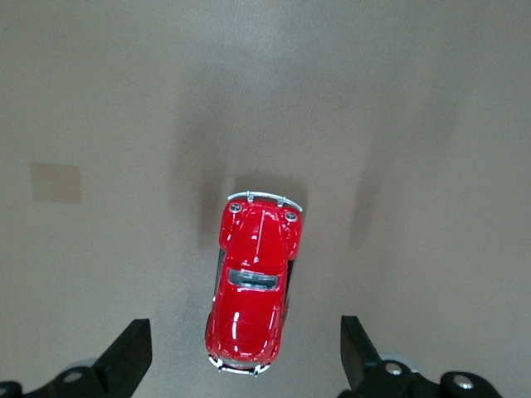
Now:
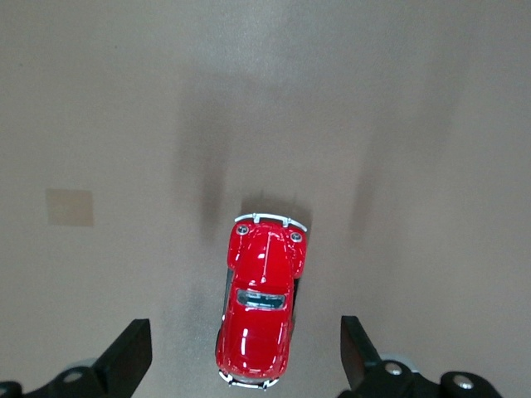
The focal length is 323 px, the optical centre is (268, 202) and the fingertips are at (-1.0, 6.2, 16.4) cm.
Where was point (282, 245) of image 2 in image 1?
[276, 224]
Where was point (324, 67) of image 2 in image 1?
[324, 41]
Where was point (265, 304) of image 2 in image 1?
[257, 285]
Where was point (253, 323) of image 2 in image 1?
[245, 305]
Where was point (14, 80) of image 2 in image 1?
out of view
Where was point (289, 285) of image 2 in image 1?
[282, 266]
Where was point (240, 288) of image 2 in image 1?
[231, 267]
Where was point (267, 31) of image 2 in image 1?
[265, 2]
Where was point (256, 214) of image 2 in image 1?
[250, 192]
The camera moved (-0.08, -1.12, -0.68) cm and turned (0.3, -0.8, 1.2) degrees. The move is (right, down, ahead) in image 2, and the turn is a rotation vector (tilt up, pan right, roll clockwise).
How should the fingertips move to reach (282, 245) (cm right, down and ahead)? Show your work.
In image 1: (276, 224)
Lens distortion: small
Without the rotation = (276, 224) rotated by (-0.3, 0.8, -1.2) degrees = (281, 225)
Shift in y = 225 - 245 = -20 px
Pixels from centre = 225 - 202 = 23 px
Depth = (focal length * move down - pixels from centre * move ahead) / shift = (323 * (-1.12) - 23 * (-0.68)) / (-20) = (-361.76 - (-15.64)) / (-20) = -346.12 / (-20) = 17.3 cm
Right of the camera = (x - centre x) * depth / focal length = (282 - 268) * 17.3 / 323 = 0.7 cm
Down from the camera = (y - centre y) * depth / focal length = (245 - 202) * 17.3 / 323 = 2.3 cm
Offset = (right, down, depth) - fingertips = (0.7, 2.3, 17.3) - (-1.0, 6.2, 16.4) = (1.7, -3.9, 0.9) cm
If I closed now, would that point be between the fingertips? no
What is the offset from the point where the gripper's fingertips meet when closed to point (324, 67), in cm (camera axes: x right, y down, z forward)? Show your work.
In image 1: (324, 41)
Lens distortion: small
Without the rotation = (324, 41) rotated by (-0.3, 0.8, -1.2) degrees = (325, 42)
Shift in y = 42 - 67 = -25 px
Pixels from centre = 42 - 202 = -160 px
Depth = (focal length * move down - pixels from centre * move ahead) / shift = (323 * (-1.12) - (-160) * (-0.68)) / (-25) = (-361.76 - 108.8) / (-25) = -470.56 / (-25) = 18.8 cm
Right of the camera = (x - centre x) * depth / focal length = (324 - 268) * 18.8 / 323 = 3.3 cm
Down from the camera = (y - centre y) * depth / focal length = (67 - 202) * 18.8 / 323 = -7.9 cm
Offset = (right, down, depth) - fingertips = (3.3, -7.9, 18.8) - (-1.0, 6.2, 16.4) = (4.3, -14.1, 2.4) cm
If I closed now, would that point be between the fingertips? no
